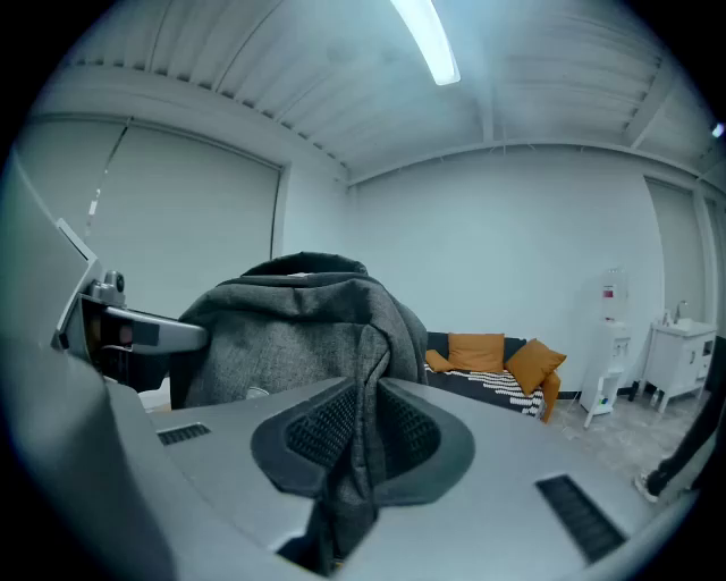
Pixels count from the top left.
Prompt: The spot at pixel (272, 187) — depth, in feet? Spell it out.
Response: six feet

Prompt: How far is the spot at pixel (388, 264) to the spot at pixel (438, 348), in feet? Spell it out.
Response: four feet

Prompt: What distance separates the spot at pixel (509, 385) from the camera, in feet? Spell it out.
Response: four feet

